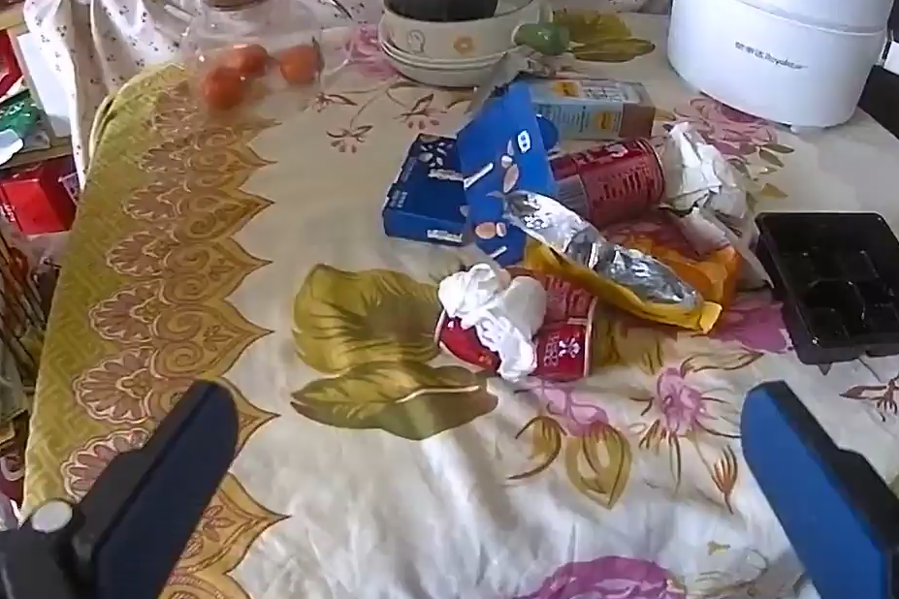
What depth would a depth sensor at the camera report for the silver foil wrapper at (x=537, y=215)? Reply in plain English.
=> It's 31.3 cm away.
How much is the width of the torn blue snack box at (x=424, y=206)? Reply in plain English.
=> Around 4.8 cm across.
